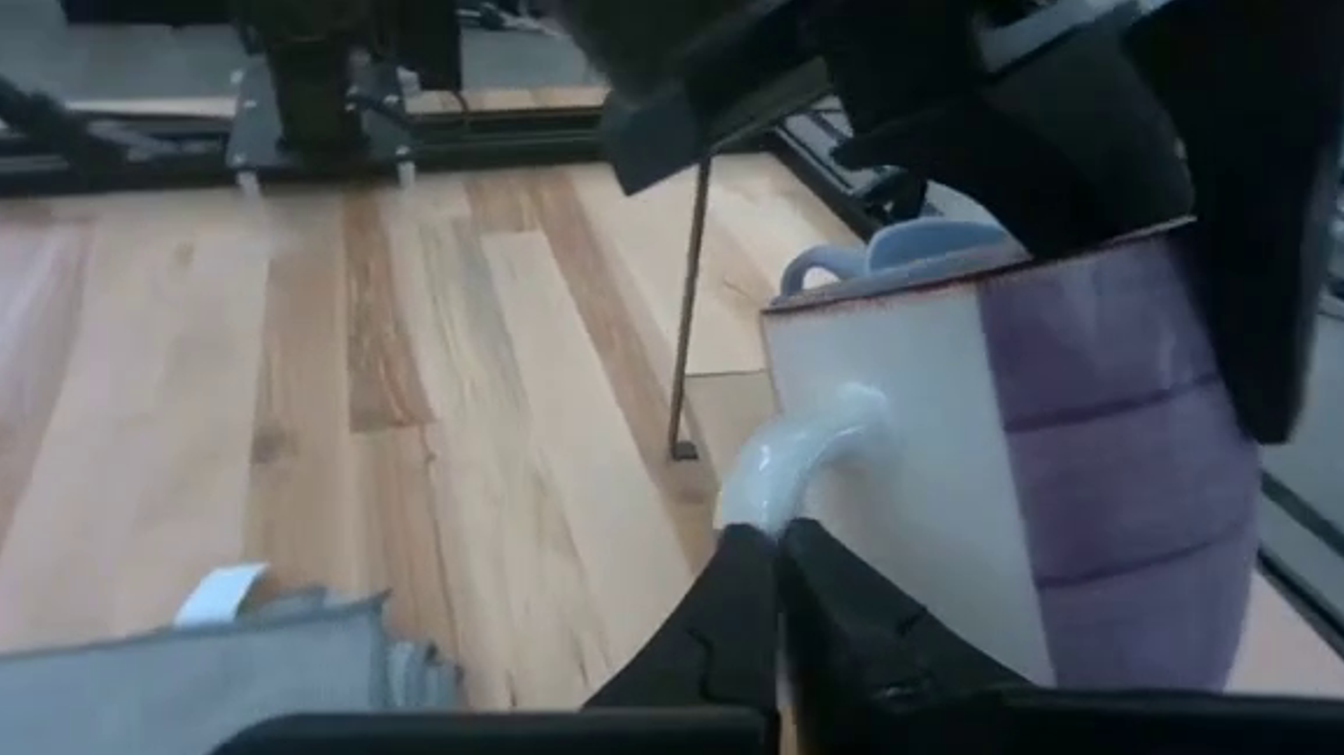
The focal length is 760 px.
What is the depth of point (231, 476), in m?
0.34
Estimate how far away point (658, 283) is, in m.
0.49
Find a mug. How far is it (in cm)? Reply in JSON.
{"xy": [1007, 441], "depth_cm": 11.9}
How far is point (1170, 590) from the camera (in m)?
0.12
